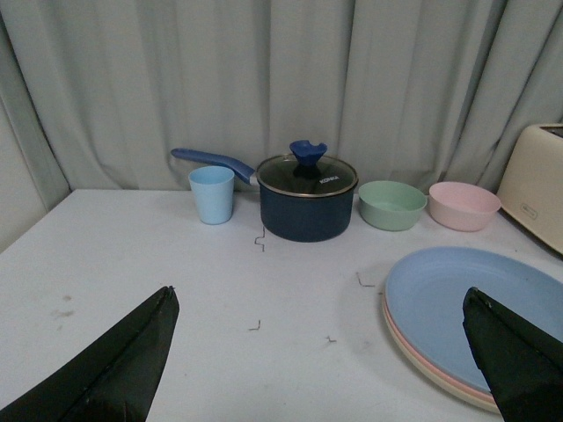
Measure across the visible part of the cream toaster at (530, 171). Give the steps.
True span: about 18.2 cm
Opposite edges: (530, 126), (530, 231)
Span in pixels = 231 - 126 = 105 px
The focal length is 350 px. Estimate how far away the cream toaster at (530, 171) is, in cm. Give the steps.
Depth = focal length * true span / span in pixels = 350 * 18.2 / 105 = 60.7 cm
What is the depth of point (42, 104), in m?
0.59
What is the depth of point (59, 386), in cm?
6.4
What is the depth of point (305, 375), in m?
0.36
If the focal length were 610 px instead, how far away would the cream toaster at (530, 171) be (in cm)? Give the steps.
Depth = focal length * true span / span in pixels = 610 * 18.2 / 105 = 105.7 cm
